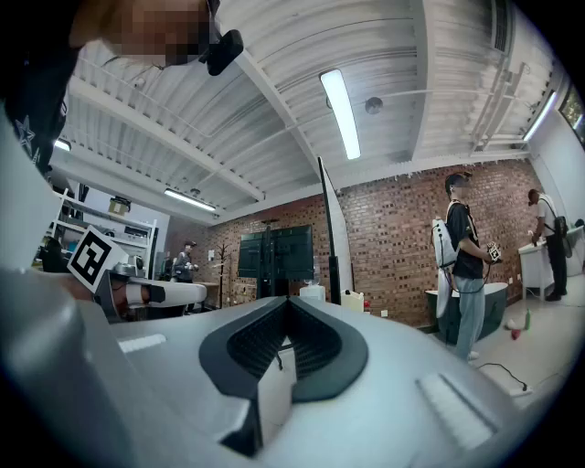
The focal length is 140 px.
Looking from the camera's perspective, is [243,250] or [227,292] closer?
[243,250]

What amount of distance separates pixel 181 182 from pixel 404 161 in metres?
3.843

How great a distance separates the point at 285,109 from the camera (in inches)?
43.61

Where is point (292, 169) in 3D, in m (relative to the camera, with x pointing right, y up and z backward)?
(-0.011, 1.032, -2.171)

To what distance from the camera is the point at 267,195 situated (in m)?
2.811

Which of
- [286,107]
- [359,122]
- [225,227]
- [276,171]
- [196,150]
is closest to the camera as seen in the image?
[286,107]

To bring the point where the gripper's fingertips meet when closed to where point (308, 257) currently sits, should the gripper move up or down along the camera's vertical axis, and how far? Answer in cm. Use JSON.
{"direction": "down", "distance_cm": 21.7}

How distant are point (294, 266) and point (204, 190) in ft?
8.007

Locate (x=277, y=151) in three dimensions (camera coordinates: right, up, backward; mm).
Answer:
(-215, 1135, -1780)

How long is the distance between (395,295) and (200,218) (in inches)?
170.88

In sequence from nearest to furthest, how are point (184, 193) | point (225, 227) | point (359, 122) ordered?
point (359, 122) → point (184, 193) → point (225, 227)

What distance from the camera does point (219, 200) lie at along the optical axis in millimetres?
2960

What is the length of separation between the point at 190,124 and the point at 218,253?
8.862ft

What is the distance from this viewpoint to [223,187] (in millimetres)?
2502

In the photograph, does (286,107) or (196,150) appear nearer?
(286,107)

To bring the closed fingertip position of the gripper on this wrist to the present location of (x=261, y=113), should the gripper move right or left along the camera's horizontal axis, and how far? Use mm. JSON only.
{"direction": "left", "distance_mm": 326}

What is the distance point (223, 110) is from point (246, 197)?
1951 millimetres

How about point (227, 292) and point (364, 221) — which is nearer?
point (364, 221)

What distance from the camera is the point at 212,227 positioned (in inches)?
138.15

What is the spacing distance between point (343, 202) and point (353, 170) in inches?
22.66

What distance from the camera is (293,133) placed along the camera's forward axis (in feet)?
4.563

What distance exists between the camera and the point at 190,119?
3.593ft

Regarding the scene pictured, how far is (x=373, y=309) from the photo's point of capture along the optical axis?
1460 mm

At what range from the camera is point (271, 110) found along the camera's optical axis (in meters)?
1.180

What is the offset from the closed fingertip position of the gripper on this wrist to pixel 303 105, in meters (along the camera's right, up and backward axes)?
(0.124, 1.377, -1.042)

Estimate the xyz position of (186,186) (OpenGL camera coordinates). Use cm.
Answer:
(-212.2, 89.7, -228.6)

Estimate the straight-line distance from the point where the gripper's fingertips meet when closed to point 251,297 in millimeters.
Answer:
2173
